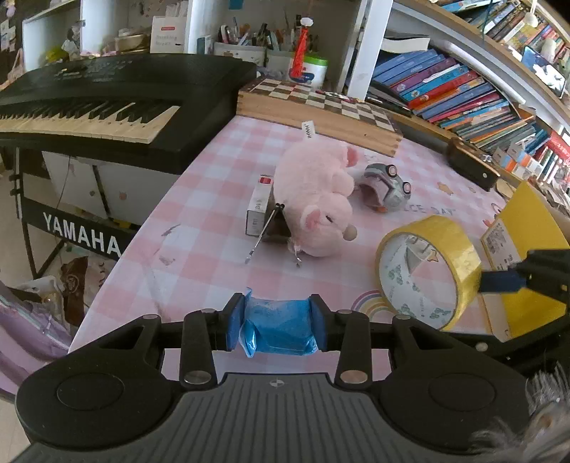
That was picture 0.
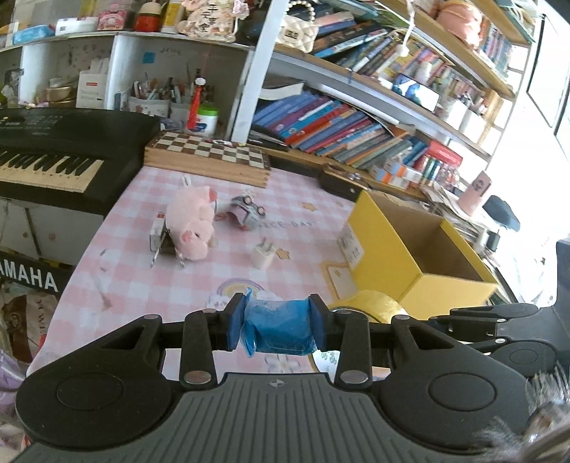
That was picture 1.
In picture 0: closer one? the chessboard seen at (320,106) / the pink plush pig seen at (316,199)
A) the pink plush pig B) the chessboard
A)
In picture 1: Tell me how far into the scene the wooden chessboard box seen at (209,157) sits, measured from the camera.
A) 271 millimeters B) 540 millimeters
B)
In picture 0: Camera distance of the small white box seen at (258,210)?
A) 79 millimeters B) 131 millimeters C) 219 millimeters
C)
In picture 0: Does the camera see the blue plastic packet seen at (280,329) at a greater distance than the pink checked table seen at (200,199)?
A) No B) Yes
A)
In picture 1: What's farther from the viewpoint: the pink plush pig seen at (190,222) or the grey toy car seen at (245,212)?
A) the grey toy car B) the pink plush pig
A)
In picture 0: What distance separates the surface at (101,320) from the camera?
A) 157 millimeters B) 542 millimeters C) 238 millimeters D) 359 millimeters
A)
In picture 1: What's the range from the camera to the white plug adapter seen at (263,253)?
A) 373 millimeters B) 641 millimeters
A)
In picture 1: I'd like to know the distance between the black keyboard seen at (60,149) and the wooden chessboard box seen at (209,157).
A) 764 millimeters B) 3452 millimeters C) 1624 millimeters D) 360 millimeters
D)
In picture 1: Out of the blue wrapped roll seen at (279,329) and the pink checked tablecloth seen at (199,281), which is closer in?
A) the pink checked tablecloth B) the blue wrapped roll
B)
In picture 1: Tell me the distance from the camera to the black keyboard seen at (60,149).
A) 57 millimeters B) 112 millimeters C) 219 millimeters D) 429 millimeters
D)
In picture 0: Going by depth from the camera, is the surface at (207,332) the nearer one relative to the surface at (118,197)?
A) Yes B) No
A)
